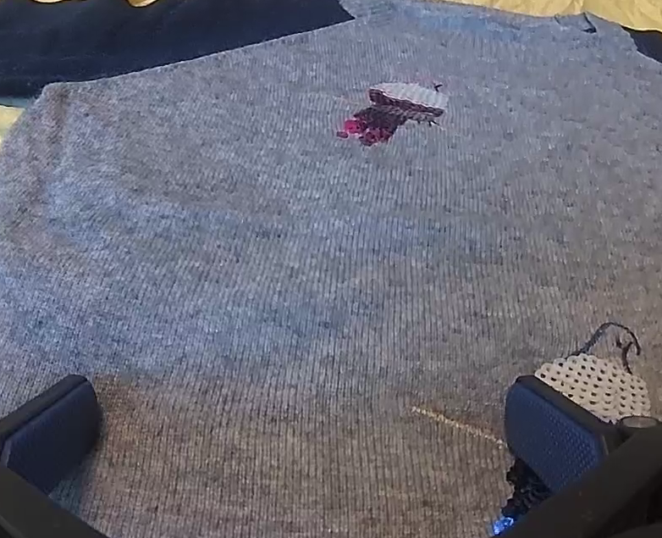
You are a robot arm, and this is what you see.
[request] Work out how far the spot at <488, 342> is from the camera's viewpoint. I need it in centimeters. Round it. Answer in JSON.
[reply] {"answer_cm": 17}
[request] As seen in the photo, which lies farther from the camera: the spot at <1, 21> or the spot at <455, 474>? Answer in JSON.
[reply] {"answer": "spot at <1, 21>"}
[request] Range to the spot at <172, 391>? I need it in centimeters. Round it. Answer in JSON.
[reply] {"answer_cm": 15}
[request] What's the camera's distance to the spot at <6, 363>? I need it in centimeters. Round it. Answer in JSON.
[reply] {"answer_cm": 14}
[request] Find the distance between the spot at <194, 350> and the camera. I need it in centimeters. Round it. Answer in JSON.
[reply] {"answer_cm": 16}
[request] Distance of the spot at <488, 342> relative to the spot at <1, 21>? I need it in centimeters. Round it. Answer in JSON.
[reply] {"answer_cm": 32}
